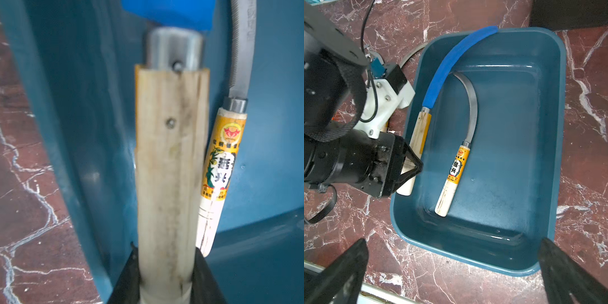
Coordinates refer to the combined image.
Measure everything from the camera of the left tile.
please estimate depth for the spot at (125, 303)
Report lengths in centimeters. 6.3
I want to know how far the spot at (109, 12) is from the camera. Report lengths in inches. 4.4
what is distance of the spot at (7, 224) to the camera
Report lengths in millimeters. 159
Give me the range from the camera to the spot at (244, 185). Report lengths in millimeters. 178
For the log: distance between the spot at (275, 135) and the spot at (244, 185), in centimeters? 5.3
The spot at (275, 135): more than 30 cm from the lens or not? no
